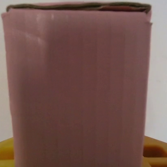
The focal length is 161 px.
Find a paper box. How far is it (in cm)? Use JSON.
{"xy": [77, 89], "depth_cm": 4.8}
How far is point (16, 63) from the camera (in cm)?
4.6
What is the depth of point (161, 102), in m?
0.272
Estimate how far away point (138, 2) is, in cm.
20.1
